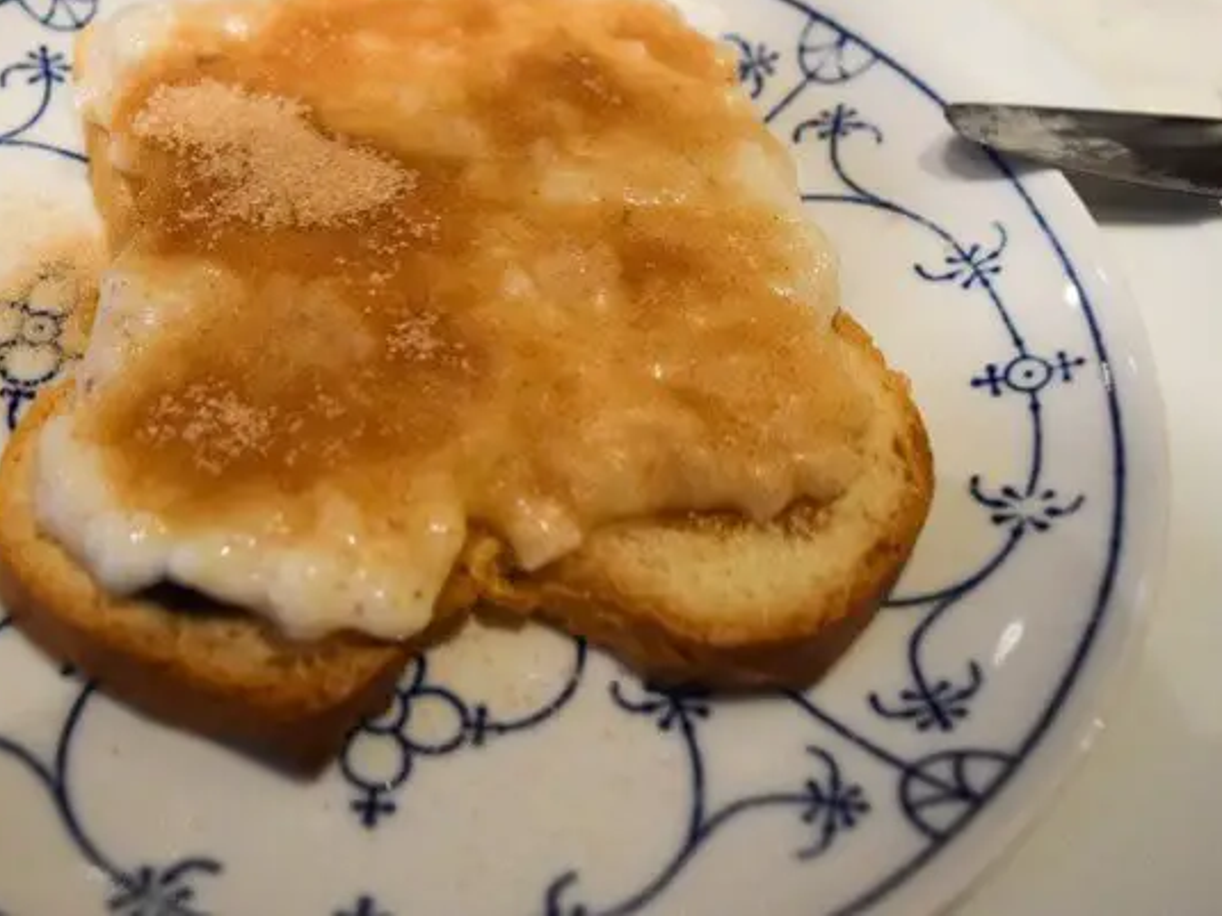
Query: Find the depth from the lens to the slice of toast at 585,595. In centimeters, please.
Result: Somewhere near 27 centimetres.
